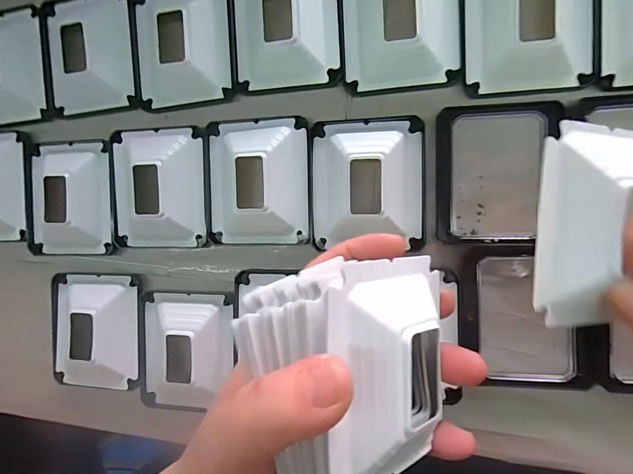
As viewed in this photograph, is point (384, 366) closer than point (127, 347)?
Yes

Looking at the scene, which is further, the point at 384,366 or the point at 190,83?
the point at 190,83

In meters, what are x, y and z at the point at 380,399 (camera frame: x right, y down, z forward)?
(0.021, 0.052, 0.119)

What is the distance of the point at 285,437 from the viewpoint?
106 millimetres

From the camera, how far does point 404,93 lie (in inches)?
8.67

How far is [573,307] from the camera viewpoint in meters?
0.138

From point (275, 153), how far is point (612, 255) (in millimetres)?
168

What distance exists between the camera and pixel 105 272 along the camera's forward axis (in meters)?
0.256

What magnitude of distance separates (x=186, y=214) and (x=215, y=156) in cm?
4.2

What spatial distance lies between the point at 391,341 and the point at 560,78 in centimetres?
18.3

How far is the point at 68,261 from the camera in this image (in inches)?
10.39

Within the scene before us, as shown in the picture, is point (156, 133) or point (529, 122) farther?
point (156, 133)

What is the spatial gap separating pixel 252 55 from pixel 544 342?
0.245 m

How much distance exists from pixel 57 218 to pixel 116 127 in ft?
0.240

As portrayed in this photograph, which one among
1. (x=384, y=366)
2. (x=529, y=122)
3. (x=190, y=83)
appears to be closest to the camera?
(x=384, y=366)

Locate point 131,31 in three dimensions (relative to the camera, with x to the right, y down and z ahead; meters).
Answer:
(-0.124, -0.137, 0.246)

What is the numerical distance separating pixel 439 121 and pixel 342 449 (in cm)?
17.7

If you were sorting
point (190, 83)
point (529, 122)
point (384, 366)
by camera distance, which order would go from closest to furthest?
1. point (384, 366)
2. point (529, 122)
3. point (190, 83)

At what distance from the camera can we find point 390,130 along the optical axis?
22.0 centimetres

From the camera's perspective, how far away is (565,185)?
134mm

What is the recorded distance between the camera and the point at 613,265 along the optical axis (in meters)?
0.130

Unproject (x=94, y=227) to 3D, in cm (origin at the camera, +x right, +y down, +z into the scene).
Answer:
(-15.3, -0.7, 25.4)

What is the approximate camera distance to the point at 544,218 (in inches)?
5.34
